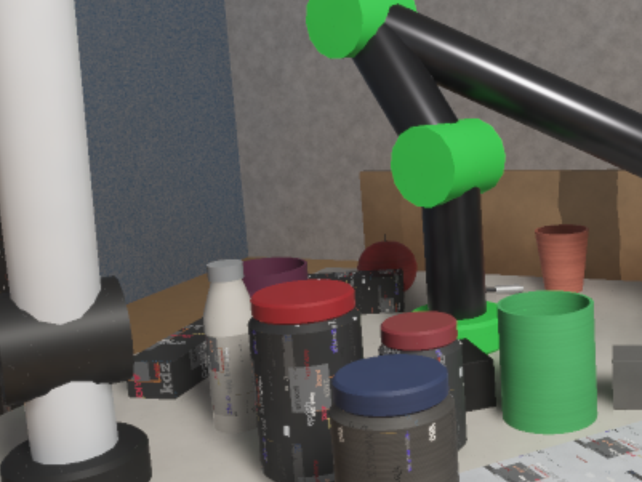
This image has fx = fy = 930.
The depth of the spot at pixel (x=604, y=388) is 82.0 cm.
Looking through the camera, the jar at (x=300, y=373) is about 66.8 cm away.
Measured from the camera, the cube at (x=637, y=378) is 75.8 cm away.
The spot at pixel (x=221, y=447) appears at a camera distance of 78.3 cm.
